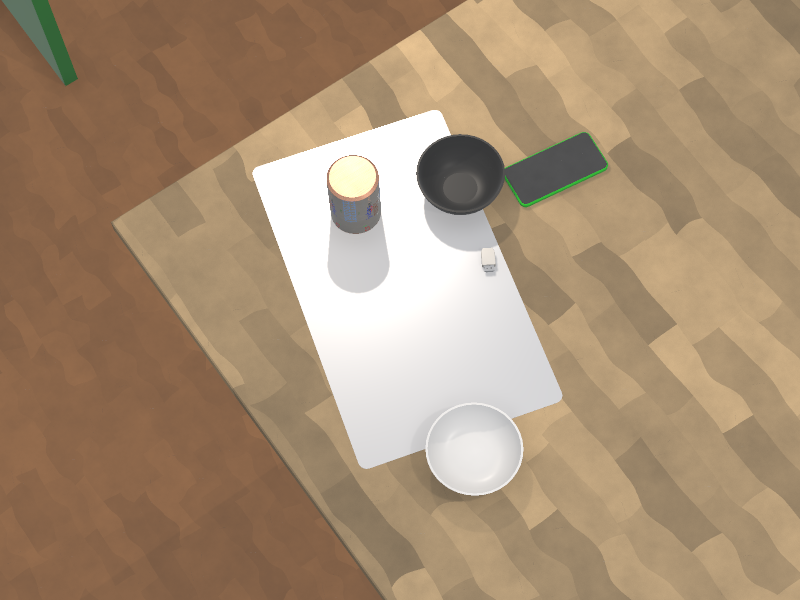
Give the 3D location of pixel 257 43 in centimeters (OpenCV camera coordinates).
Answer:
(-31.3, -56.3, 353.5)

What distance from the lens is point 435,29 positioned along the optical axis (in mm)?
2481

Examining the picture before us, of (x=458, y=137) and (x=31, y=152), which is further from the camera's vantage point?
(x=31, y=152)

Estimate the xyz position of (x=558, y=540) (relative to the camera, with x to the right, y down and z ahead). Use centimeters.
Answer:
(21.1, 32.1, 214.7)

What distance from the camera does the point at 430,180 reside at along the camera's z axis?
7.733ft

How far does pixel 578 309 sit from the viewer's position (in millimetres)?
2284

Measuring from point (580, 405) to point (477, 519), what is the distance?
0.22 metres

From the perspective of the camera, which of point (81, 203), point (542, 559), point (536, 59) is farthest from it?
point (81, 203)

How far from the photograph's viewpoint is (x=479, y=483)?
2174mm

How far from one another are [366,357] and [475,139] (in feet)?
1.19

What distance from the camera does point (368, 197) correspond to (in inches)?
88.50

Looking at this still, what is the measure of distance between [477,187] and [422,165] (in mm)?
89

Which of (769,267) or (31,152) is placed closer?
(769,267)

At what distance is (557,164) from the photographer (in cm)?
237.0

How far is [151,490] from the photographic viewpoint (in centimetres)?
312.1

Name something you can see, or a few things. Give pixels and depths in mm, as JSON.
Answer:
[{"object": "bowl", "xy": [460, 174], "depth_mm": 2372}]

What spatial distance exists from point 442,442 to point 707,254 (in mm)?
479

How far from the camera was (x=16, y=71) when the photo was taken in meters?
3.52
